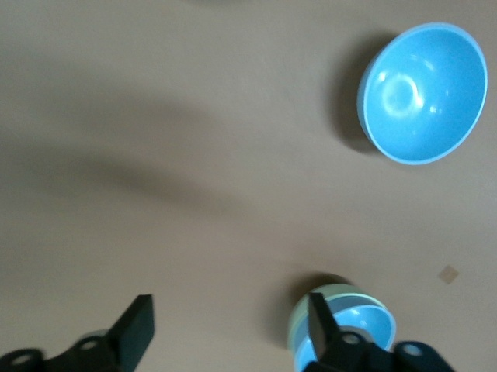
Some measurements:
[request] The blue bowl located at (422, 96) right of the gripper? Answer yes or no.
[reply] Yes.
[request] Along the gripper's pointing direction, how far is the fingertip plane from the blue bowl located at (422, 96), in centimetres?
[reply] 19.0
